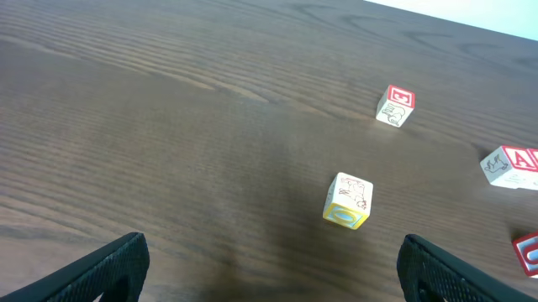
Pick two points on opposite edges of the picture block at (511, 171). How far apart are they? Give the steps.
True size ≈ 4.5 cm
Edge pixels: (498, 149), (521, 186)
Size in pixels = √((521 - 498)² + (186 - 149)²) = 44 px
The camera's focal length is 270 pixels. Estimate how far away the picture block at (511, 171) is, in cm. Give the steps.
Distance = focal length × true size / size in pixels = 270 × 4.5 / 44 = 27.6 cm
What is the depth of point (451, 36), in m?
0.483
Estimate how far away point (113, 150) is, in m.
0.239
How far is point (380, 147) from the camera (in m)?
0.291
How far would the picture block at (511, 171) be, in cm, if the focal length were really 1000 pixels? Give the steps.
Distance = focal length × true size / size in pixels = 1000 × 4.5 / 44 = 102.3 cm
